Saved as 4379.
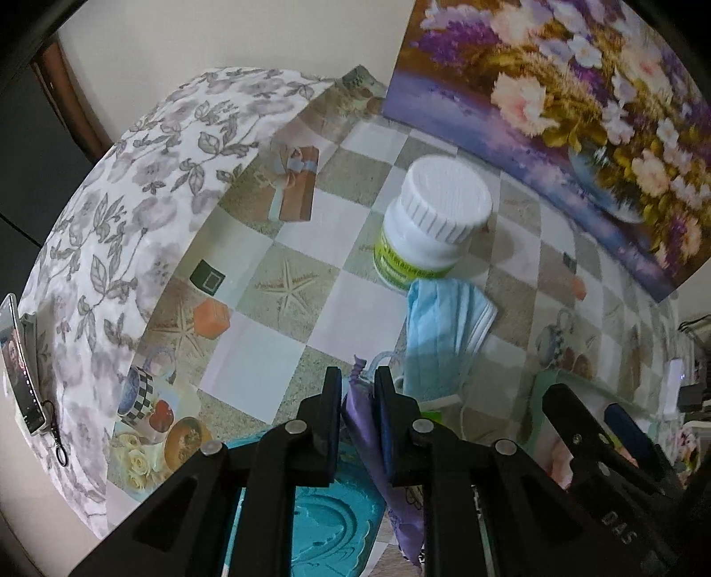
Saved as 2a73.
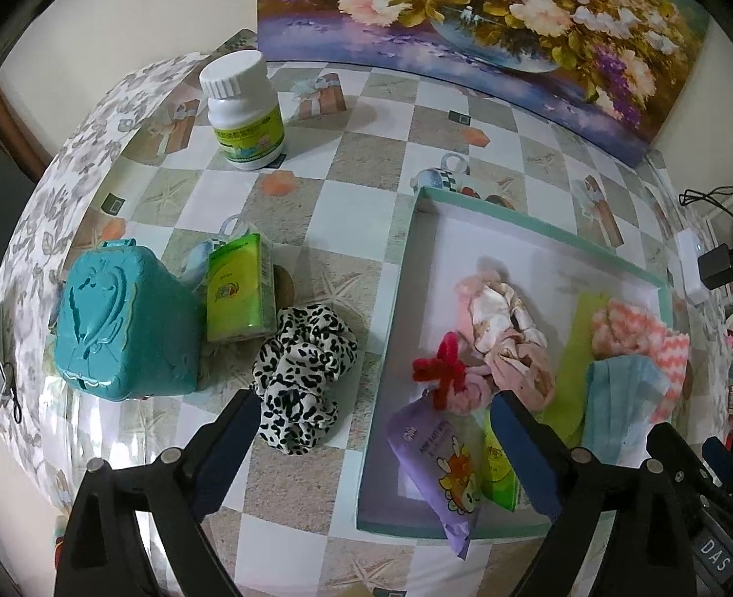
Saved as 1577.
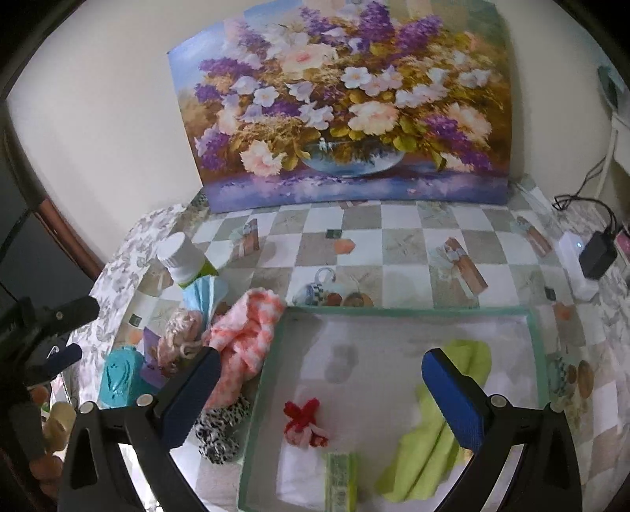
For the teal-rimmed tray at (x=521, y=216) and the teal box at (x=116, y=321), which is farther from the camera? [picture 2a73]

I'd go with the teal-rimmed tray.

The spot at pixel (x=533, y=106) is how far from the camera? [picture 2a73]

About 29.3cm.

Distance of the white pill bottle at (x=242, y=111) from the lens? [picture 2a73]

Depth: 17.6cm.

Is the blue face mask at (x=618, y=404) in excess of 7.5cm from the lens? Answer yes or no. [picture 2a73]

yes

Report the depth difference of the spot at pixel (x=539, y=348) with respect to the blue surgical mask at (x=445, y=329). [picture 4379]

The spot at pixel (x=539, y=348) sits 3.8cm further back.

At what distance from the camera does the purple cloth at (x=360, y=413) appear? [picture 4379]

Around 9.4cm.

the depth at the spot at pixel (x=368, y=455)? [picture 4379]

I'd estimate 8.8cm.

